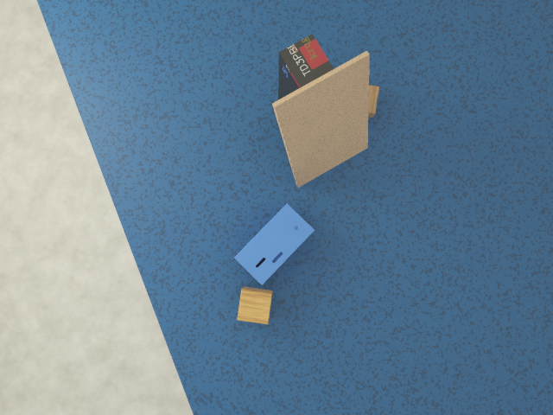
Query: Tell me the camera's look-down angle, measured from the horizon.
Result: 83°
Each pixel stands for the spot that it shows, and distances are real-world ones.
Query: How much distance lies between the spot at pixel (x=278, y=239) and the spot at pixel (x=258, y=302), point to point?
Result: 10 cm
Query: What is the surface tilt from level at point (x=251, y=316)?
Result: 0°
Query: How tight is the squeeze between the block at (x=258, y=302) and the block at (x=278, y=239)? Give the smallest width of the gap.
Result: 1 cm
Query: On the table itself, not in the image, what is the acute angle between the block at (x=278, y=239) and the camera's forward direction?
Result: 44°
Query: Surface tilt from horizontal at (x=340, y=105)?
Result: 69°
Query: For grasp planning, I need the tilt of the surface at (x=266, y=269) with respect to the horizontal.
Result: 0°
